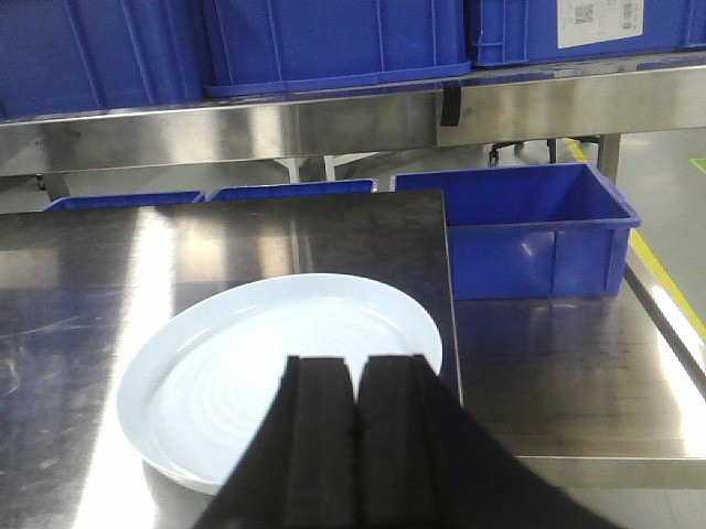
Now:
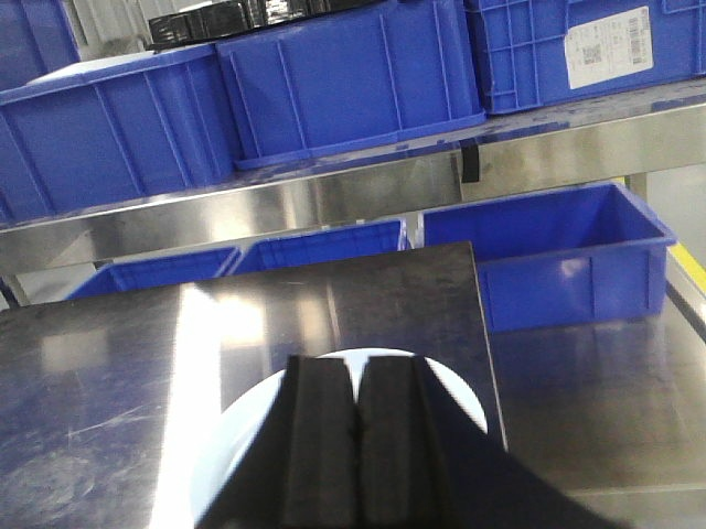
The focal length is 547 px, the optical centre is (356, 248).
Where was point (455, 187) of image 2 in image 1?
[432, 130]
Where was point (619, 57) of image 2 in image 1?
[610, 20]
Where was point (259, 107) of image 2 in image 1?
[236, 32]
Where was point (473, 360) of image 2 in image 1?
[434, 294]
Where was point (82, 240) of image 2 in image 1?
[32, 149]
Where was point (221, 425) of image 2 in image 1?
[162, 334]
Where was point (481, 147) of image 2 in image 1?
[464, 89]
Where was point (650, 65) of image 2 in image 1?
[639, 32]
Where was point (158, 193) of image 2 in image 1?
[119, 107]
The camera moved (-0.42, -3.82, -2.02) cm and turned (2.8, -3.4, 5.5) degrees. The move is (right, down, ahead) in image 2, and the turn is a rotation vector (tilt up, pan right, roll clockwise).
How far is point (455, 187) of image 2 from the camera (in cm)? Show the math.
Match in image 1: (432, 130)
Lens distortion: small
Without the rotation = (432, 130) rotated by (-2.8, 3.4, -5.5) degrees = (454, 148)
Parallax in y = 148 - 187 = -39 px
Pixels from centre = 148 - 248 = -100 px
Depth = (focal length * move down - pixels from centre * move ahead) / parallax = (547 * (-3.82) - (-100) * (-2.02)) / (-39) = (-2089.54 - 202) / (-39) = -2291.54 / (-39) = 58.8 cm
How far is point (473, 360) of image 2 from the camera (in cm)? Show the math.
Match in image 1: (434, 294)
Lens distortion: small
Without the rotation = (434, 294) rotated by (-2.8, 3.4, -5.5) degrees = (473, 312)
Parallax in y = 312 - 360 = -48 px
Pixels from centre = 312 - 248 = 64 px
Depth = (focal length * move down - pixels from centre * move ahead) / parallax = (547 * (-3.82) - 64 * (-2.02)) / (-48) = (-2089.54 - (-129.28)) / (-48) = -1960.26 / (-48) = 40.8 cm
